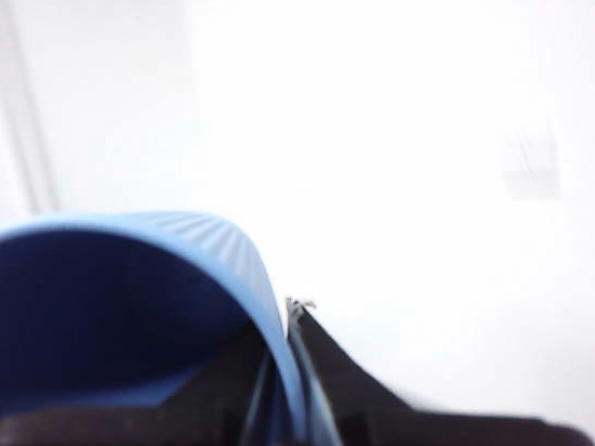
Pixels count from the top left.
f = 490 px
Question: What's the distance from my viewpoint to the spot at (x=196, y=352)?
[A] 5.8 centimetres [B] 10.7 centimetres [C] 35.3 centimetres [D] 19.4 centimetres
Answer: D

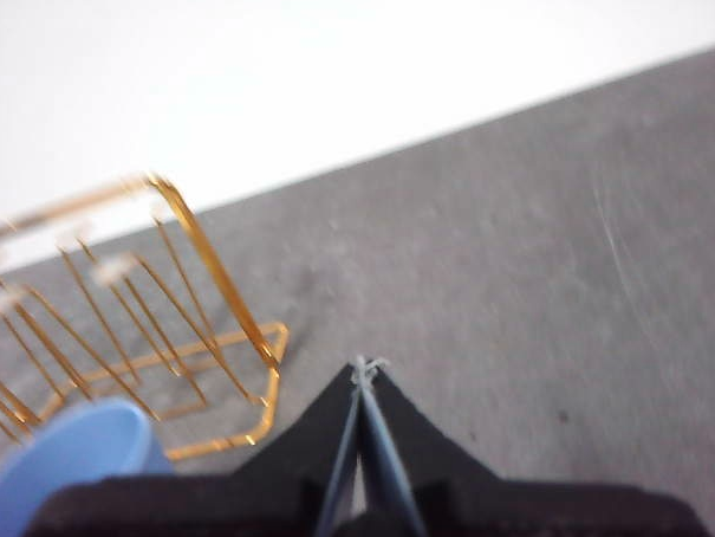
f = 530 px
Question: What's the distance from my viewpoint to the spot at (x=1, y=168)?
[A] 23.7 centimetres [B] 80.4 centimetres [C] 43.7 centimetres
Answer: B

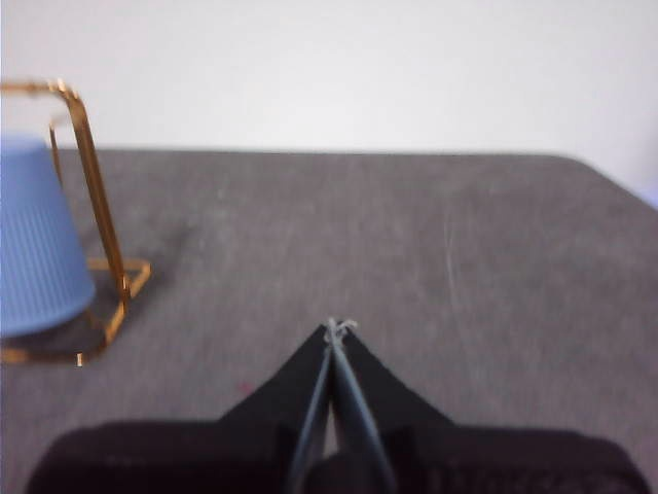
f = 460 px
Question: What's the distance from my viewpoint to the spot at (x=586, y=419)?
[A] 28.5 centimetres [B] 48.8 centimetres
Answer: A

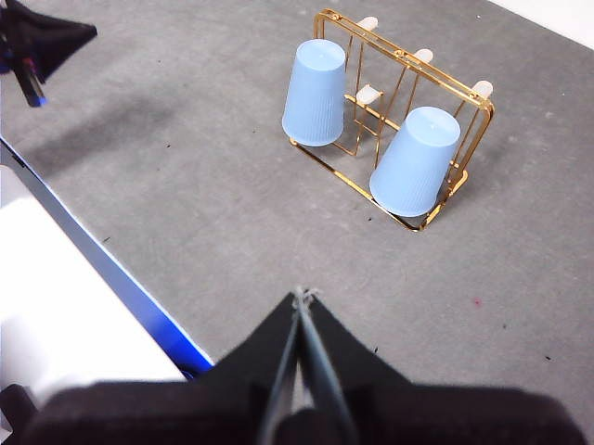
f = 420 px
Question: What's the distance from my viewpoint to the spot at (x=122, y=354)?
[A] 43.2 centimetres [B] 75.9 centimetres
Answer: A

